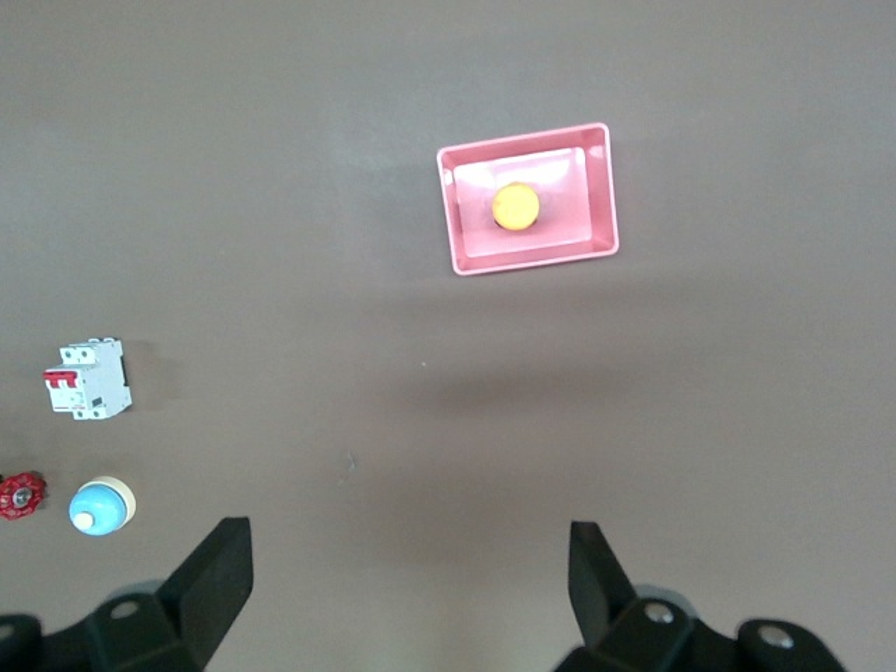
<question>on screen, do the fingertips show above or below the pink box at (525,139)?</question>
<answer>Below</answer>
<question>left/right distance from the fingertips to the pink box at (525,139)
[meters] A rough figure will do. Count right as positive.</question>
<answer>0.08</answer>
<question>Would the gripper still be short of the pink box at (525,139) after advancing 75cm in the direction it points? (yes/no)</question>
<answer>No</answer>
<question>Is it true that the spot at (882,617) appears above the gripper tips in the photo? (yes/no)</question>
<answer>No</answer>
